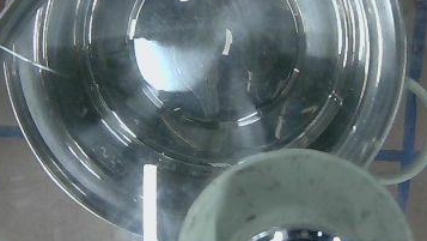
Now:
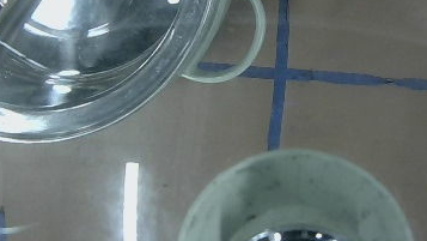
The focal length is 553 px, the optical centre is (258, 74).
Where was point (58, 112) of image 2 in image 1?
hidden
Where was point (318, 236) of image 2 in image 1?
moved
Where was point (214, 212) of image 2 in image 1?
moved
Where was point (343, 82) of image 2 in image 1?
out of view
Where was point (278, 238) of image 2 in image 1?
moved
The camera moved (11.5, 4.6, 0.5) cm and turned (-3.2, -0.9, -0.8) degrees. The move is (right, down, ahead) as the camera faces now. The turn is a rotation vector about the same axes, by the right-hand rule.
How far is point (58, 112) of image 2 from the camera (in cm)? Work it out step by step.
Match in image 1: hidden, so can't triangulate
Depth ≈ 33.9 cm
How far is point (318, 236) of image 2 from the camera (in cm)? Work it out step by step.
Match in image 1: it moved, so can't triangulate
Depth ≈ 13.4 cm
